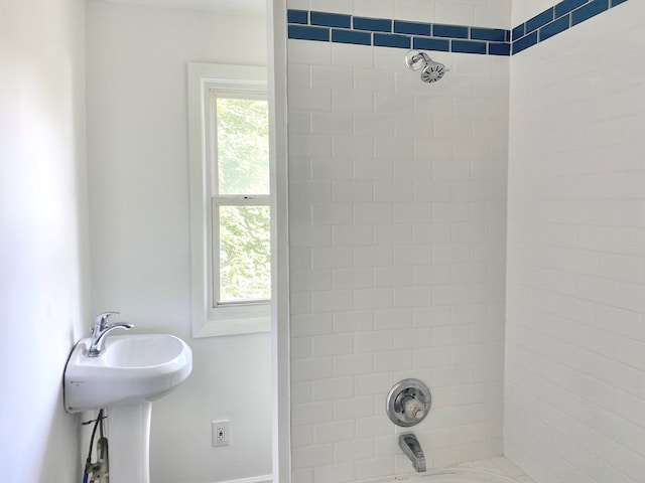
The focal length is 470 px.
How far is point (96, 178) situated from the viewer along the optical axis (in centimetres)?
225

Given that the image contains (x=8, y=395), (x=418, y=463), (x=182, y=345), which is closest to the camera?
(x=8, y=395)

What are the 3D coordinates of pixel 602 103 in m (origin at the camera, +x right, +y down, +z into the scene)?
(0.75, -0.37, 1.25)

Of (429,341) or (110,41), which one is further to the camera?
(110,41)

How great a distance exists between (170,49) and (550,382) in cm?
218

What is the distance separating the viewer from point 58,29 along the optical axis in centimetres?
176

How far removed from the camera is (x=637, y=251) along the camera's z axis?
116cm

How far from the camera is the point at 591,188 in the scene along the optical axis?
129cm

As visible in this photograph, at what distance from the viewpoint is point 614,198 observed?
122cm

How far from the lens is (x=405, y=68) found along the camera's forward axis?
61.0 inches

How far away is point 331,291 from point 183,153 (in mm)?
1240

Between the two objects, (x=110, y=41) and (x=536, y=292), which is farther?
(x=110, y=41)

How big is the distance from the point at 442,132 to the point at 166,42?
149cm

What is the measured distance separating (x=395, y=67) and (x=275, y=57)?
399mm

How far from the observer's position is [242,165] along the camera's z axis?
2.50 meters

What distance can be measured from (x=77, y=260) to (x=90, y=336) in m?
0.43

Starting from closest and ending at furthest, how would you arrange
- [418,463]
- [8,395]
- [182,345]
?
[8,395] → [418,463] → [182,345]

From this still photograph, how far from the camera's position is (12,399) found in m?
1.25

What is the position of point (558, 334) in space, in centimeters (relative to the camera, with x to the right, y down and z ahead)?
(72, 29, 143)

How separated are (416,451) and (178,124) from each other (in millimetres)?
1818

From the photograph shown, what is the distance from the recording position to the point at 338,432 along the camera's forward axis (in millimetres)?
1564

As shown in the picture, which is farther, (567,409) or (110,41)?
(110,41)

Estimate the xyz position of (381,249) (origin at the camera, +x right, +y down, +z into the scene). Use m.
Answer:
(0.20, 0.03, 1.56)
